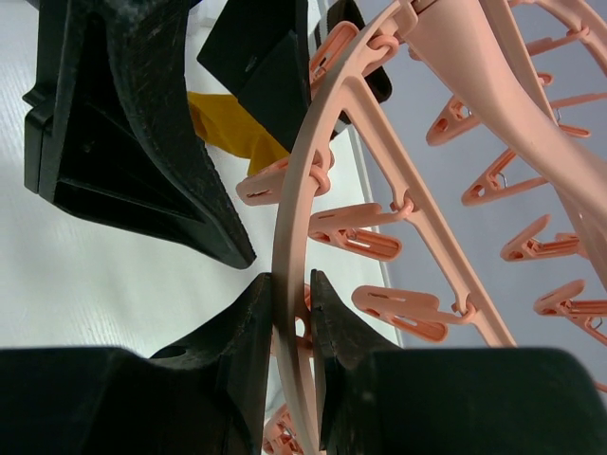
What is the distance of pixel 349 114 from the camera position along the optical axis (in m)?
0.154

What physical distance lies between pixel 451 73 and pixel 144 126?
136 mm

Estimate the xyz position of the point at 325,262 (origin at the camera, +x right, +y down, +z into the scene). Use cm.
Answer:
(3.1, 4.8, 56.6)

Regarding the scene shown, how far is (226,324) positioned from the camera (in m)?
0.091

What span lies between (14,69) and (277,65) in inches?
12.76

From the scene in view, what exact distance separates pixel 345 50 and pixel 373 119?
0.033 metres

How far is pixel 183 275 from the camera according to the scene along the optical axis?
17.17 inches

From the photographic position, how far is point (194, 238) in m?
0.151

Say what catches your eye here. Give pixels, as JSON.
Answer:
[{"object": "hanger", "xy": [289, 199]}]

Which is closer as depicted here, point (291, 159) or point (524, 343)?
point (291, 159)

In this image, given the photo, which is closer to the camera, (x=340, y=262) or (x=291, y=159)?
(x=291, y=159)

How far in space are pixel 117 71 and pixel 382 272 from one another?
1.958ft

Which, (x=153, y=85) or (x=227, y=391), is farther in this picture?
(x=153, y=85)

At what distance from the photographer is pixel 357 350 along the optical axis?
0.242 feet

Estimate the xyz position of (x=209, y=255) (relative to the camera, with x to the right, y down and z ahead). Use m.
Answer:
(-0.041, 0.011, 0.160)

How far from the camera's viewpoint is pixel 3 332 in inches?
13.18

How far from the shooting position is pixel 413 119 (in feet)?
1.808

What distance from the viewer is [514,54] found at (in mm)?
180
